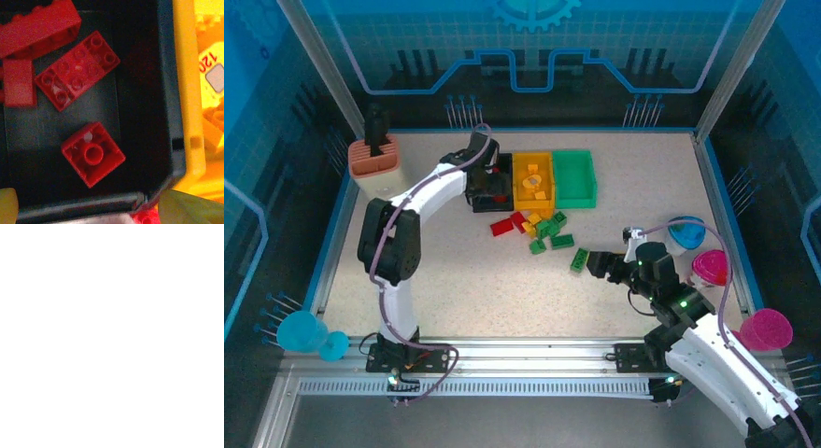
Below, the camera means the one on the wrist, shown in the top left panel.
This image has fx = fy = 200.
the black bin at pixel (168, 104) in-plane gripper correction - right: 1.7 in, up: 1.3 in
